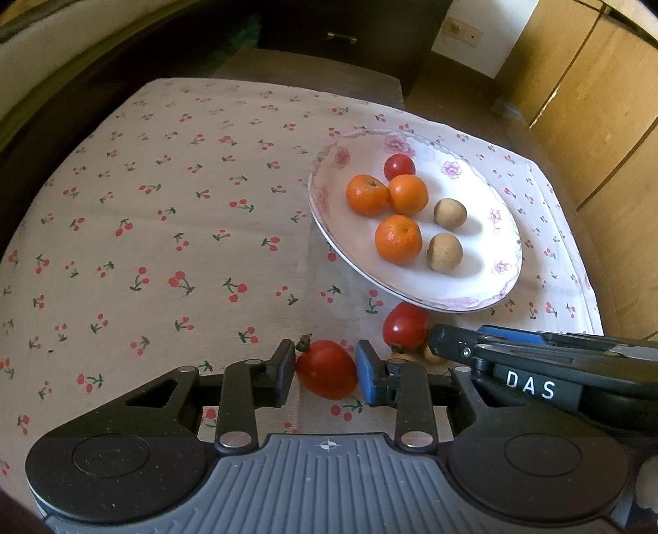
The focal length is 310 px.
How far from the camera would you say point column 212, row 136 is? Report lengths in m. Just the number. 0.258
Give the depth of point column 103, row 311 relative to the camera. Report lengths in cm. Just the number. 15.9
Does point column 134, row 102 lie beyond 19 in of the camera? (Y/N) N
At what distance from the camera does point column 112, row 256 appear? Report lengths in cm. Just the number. 17.7
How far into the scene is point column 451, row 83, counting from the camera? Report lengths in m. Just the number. 1.104
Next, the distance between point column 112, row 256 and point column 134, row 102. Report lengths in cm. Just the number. 22.8
